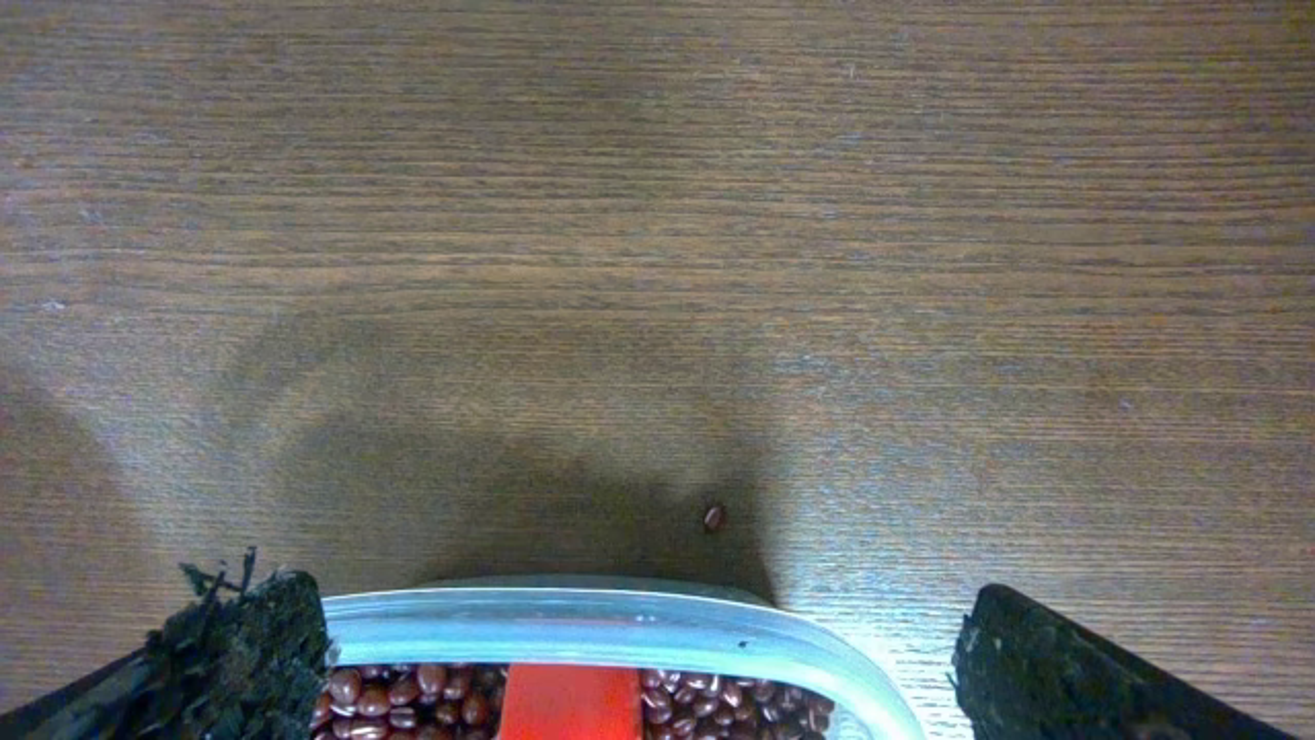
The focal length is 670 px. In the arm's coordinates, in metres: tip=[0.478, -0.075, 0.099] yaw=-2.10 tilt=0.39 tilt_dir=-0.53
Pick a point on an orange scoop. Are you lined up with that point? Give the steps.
Orange scoop: pixel (568, 701)
Spot straight below the gripper: (653, 470)
Error right in the picture ≈ -0.019 m
Error up in the picture ≈ -0.042 m
Picture right, in the arm's axes = (cos(yaw), sin(yaw)) = (cos(-2.10), sin(-2.10)) = (-0.505, -0.863)
Picture up, in the arm's axes = (-sin(yaw), cos(yaw)) = (0.863, -0.505)
Move = error right * picture right + error up * picture up = -0.019 * (-0.505, -0.863) + (-0.042) * (0.863, -0.505) = (-0.027, 0.038) m
Target = tip + move = (0.478, -0.075) + (-0.027, 0.038) = (0.451, -0.037) m
Distance to move = sqrt((-0.027)^2 + 0.038^2) = 0.047 m
Lined up (within 0.02 m)? 0.047 >= 0.02, so no
